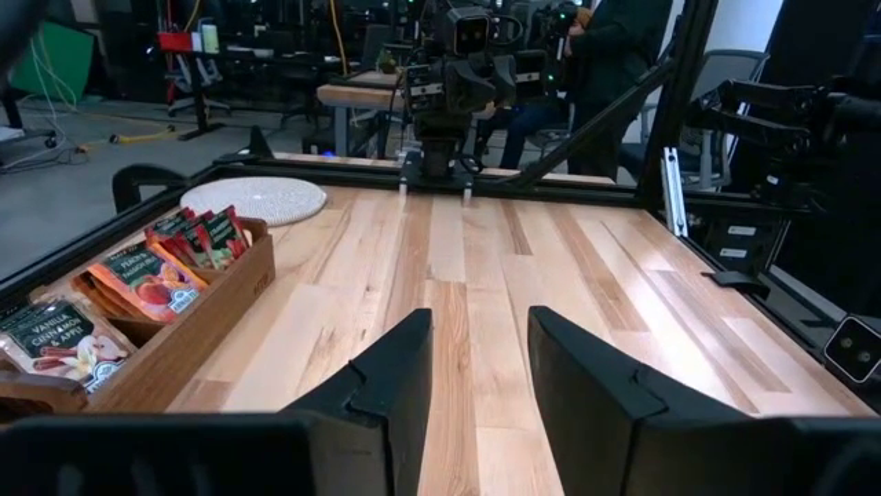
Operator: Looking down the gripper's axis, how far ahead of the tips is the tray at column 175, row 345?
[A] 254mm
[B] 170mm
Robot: [B]
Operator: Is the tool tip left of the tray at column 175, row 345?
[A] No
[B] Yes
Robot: [A]
